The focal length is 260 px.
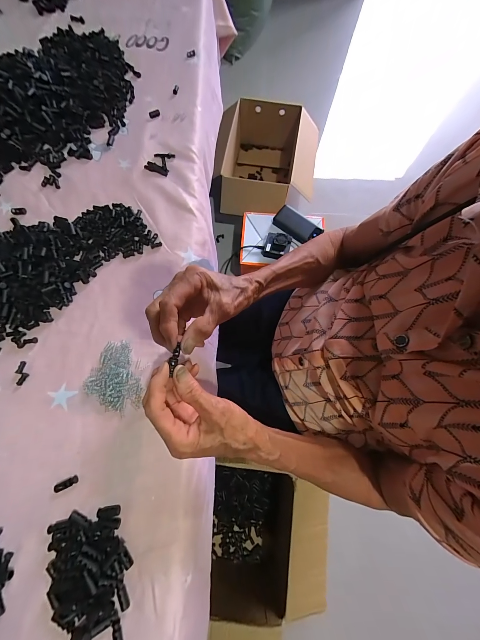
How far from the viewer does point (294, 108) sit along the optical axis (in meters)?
1.003

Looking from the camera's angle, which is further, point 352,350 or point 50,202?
point 50,202

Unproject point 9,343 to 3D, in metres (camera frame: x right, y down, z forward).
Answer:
(-0.314, 0.032, 0.353)

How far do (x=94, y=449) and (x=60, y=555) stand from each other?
10.6 cm

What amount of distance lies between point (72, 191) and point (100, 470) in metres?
0.413

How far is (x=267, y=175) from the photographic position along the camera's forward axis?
112.2 cm

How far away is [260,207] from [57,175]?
63.6 cm

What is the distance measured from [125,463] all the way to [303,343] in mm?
275

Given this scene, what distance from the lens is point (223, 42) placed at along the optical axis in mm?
817

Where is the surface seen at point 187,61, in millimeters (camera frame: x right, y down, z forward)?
(-101, -499, 501)

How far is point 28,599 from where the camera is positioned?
280 millimetres

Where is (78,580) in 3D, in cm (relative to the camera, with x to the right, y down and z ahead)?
(-16.9, 27.4, 27.3)

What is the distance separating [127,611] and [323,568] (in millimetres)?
537

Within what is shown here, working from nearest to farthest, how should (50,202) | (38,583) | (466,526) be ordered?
(466,526) < (38,583) < (50,202)

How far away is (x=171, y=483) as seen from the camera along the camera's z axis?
0.312m

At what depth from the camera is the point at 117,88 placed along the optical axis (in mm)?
465

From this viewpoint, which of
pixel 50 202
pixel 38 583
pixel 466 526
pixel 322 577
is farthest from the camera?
pixel 322 577

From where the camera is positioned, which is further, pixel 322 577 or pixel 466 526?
pixel 322 577

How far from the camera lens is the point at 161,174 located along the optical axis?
425 mm

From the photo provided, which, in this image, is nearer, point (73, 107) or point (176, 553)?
point (176, 553)

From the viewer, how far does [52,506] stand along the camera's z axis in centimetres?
30.2

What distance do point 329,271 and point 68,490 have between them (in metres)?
0.454

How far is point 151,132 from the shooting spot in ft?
1.472
